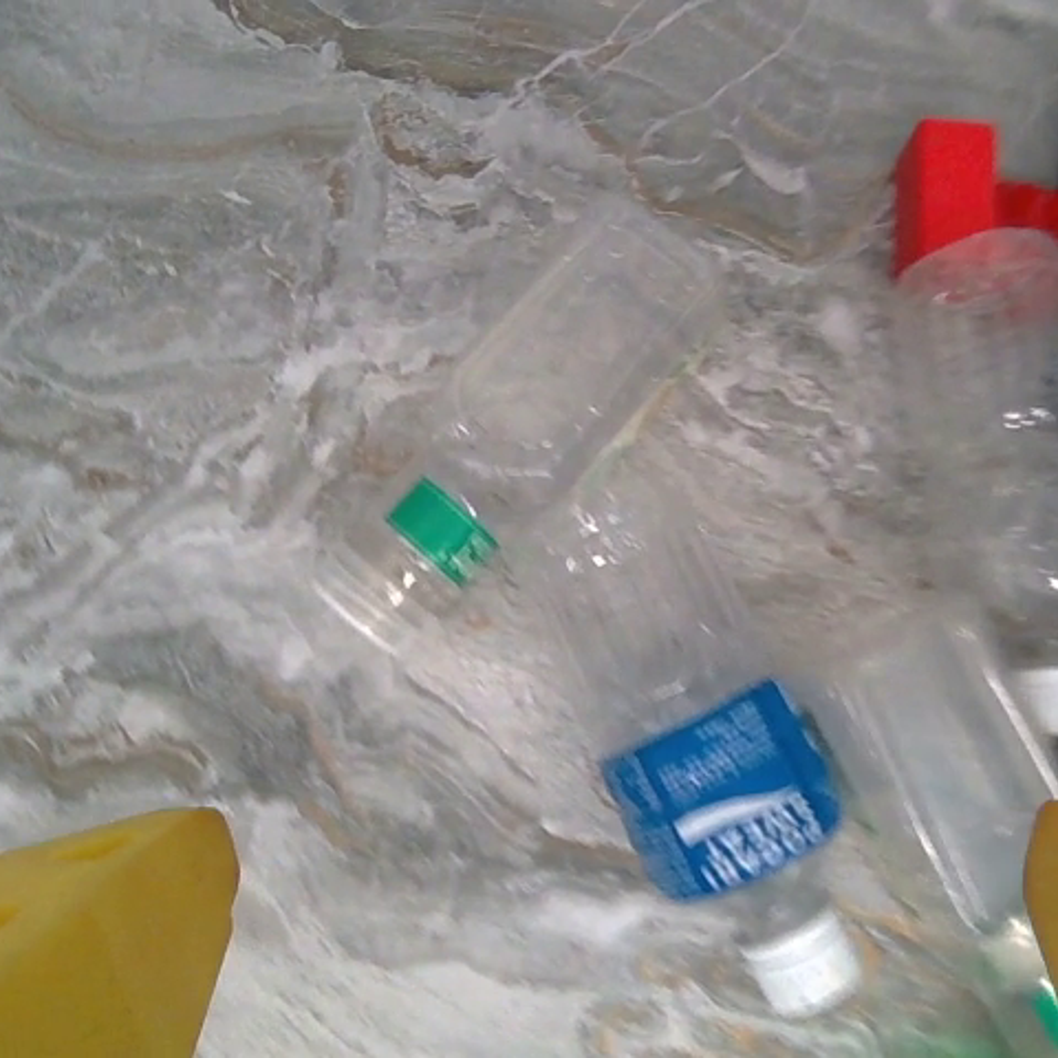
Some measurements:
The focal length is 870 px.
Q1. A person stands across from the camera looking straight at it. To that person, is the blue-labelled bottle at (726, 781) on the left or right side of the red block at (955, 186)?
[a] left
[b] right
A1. [b]

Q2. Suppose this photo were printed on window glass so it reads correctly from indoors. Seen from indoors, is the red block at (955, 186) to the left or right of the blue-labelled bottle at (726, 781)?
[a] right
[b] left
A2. [a]

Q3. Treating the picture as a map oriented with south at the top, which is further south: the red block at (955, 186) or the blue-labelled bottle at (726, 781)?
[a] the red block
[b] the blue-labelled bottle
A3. [a]

